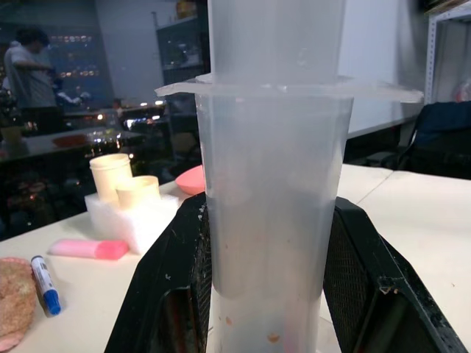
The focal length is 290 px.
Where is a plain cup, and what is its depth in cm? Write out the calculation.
Pixel: (112, 168)
Edge pixels: (95, 182), (131, 173)
Size in the image = sqrt((131 - 95)^2 + (182 - 173)^2) = 37 px
Real size ≈ 5.4 cm
Distance = focal length * real size / size in the image = 290 * 5.4 / 37 = 42.3 cm
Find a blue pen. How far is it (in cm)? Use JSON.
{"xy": [49, 294], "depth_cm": 31.3}
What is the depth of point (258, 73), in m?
0.066
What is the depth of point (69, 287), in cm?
33.9
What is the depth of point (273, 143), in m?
0.066
